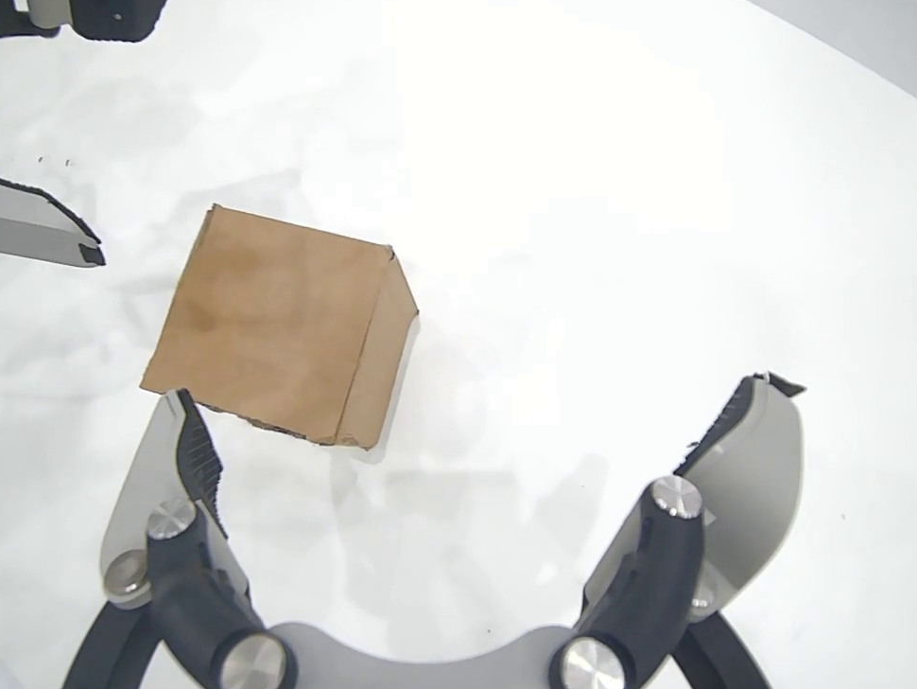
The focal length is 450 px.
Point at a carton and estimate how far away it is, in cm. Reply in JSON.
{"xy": [280, 326], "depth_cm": 17.5}
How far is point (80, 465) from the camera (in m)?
0.26
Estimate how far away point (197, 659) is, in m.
0.06
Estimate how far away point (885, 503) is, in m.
0.21
